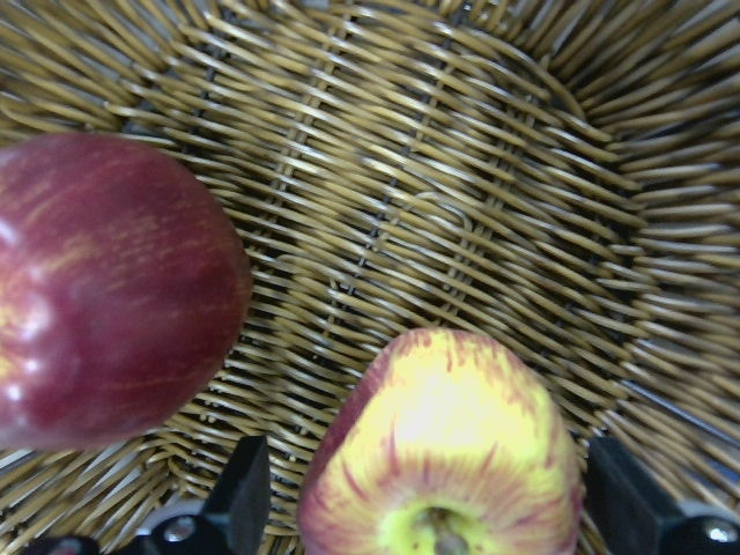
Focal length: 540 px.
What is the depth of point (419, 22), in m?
0.16
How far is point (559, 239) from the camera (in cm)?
17.6
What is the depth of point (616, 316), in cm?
17.9
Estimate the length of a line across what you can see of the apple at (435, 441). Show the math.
Physical size: about 6.1 cm
Opposite edges: (322, 441), (572, 441)
Apparent size = 572 - 322 = 250 px
